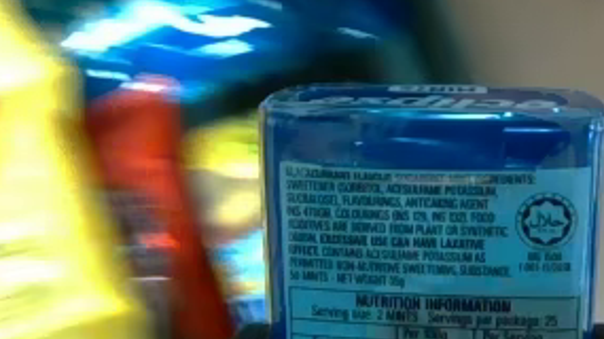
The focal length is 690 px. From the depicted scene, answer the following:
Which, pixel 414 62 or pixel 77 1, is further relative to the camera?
pixel 414 62

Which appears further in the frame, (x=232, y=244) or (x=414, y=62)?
(x=414, y=62)

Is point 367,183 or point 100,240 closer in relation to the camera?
point 367,183

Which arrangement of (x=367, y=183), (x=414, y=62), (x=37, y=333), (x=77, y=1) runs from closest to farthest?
(x=367, y=183), (x=37, y=333), (x=77, y=1), (x=414, y=62)

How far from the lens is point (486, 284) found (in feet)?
0.25

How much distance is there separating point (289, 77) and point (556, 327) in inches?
5.48

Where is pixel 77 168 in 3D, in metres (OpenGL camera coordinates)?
(-0.048, 0.001, -0.162)

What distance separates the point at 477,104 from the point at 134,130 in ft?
0.46

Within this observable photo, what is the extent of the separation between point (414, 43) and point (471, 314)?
16.4cm

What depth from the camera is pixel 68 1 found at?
190 mm

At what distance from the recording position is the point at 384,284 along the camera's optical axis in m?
0.08

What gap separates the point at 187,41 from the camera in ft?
0.63

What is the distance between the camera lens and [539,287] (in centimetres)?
7.4

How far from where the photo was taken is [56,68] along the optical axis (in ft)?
0.50

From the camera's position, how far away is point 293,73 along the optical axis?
0.20m

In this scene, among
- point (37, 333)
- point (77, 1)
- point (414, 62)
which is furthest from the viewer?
point (414, 62)

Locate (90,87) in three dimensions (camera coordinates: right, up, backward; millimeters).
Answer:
(-55, 22, -195)

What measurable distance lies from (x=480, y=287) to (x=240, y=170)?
5.23 inches

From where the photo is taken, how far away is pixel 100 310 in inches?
6.74

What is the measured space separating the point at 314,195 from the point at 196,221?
132 millimetres

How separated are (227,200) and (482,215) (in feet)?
0.45

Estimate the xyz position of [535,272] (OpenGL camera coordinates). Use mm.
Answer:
(26, -11, -73)

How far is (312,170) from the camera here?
78mm
